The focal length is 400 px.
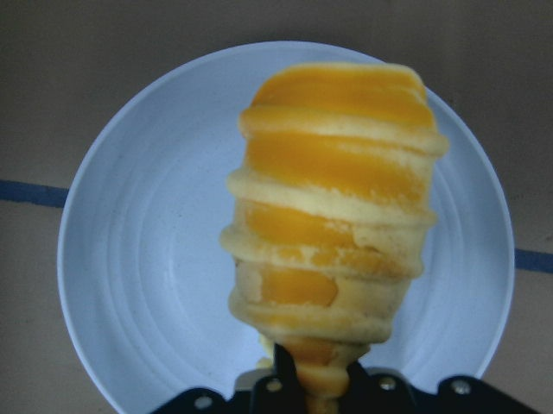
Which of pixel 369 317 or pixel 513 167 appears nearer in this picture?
pixel 369 317

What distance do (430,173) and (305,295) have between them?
4.9 centimetres

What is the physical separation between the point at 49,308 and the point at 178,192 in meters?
0.090

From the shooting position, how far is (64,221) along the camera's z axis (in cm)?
17.2

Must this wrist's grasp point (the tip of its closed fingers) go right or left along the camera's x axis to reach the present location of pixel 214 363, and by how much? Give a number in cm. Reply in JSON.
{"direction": "left", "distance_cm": 4.4}

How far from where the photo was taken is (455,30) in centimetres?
18.3

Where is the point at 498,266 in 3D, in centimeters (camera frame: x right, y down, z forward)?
(9.9, 2.6, 18.0)

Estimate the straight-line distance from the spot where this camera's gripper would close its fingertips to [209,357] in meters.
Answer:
0.066

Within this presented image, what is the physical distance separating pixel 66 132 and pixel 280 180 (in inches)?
5.28

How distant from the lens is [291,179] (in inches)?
4.17

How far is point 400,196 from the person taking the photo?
0.345 feet

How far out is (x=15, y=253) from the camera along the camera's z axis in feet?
0.653

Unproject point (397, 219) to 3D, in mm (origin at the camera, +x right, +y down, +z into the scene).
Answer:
(31, 3, 105)

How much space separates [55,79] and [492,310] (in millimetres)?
228

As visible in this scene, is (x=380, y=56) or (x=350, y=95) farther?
(x=380, y=56)

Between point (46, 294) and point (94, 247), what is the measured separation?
0.147 feet

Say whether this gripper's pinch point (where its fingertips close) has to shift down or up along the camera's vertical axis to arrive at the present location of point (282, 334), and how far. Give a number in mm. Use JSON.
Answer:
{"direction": "up", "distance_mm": 24}

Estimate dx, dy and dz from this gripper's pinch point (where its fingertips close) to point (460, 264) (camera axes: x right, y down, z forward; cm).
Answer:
(7.4, -3.1, 2.8)

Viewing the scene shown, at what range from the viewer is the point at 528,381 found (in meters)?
0.206

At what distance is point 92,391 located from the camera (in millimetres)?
209

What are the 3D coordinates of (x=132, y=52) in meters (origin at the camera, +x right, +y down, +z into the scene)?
(-0.067, -0.073, 0.186)

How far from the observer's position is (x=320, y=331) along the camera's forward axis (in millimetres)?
106

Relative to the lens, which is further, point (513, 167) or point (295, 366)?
point (513, 167)

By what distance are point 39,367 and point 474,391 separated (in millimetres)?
206

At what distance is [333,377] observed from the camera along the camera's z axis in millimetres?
109
